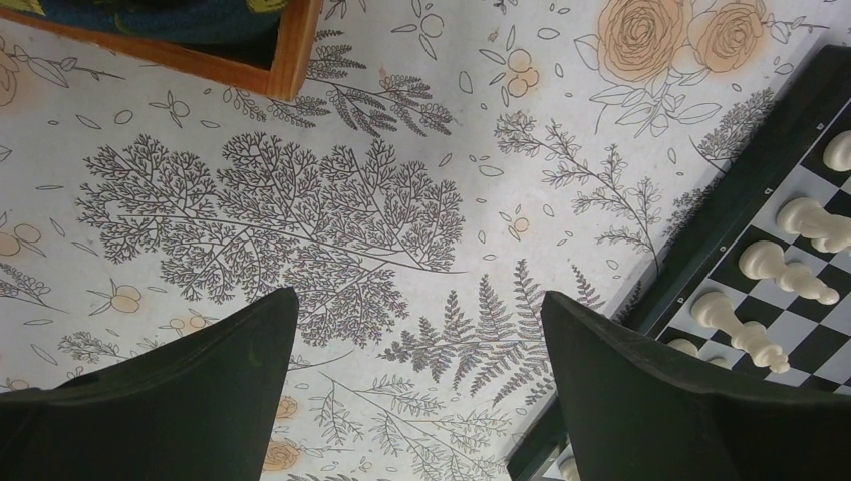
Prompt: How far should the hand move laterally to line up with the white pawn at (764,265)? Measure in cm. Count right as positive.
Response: 16.4

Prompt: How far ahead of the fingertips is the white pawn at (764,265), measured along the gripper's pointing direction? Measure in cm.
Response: 4.3

